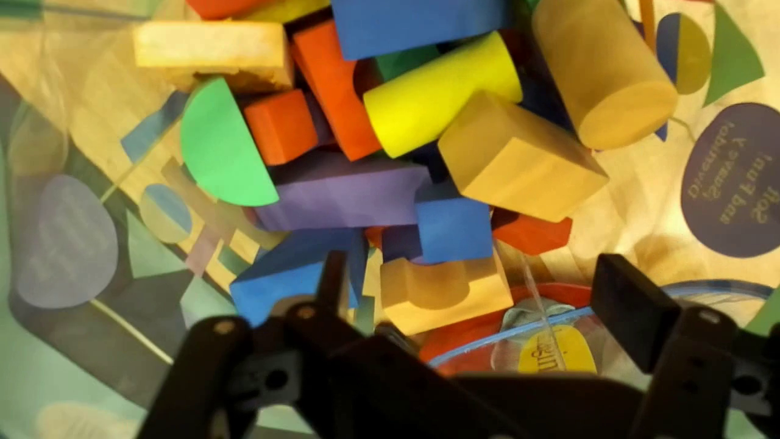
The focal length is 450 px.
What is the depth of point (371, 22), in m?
0.216
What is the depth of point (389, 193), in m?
0.267
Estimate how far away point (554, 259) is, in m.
0.443
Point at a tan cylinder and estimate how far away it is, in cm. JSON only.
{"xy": [618, 92], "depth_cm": 16.9}
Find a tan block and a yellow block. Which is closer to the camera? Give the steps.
Tan block: at (445, 293), depth: about 28.4 cm
Yellow block: at (415, 104), depth: about 22.2 cm
Depths: 22.2 < 28.4
Closer: yellow block
